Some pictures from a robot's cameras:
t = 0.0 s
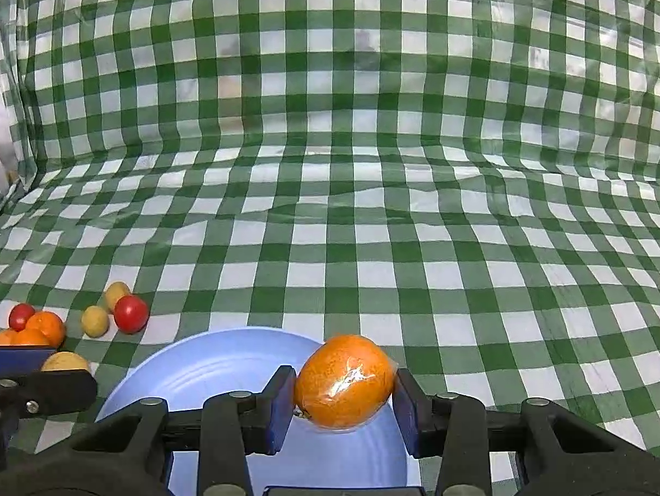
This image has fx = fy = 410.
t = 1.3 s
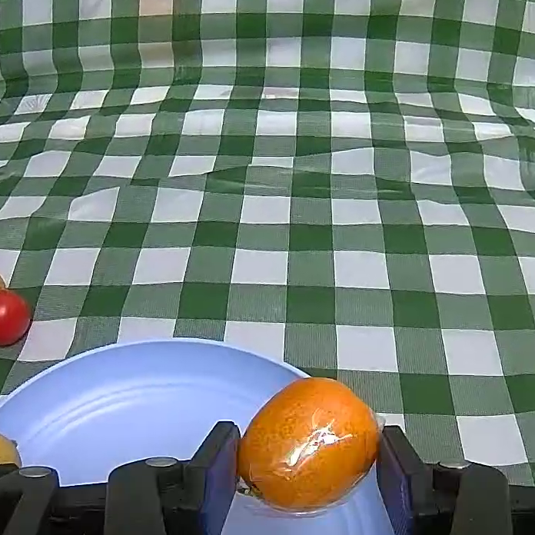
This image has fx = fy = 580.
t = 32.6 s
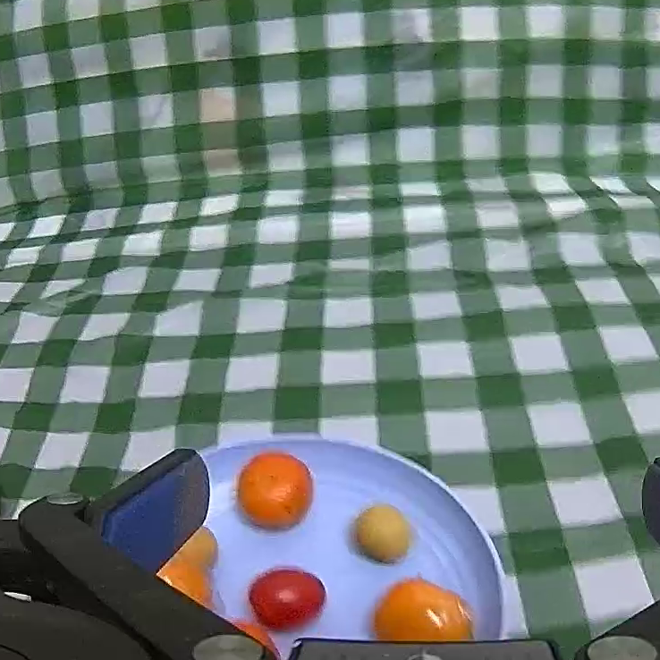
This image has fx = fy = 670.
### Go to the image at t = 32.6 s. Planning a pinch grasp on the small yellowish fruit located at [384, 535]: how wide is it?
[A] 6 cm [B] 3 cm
B

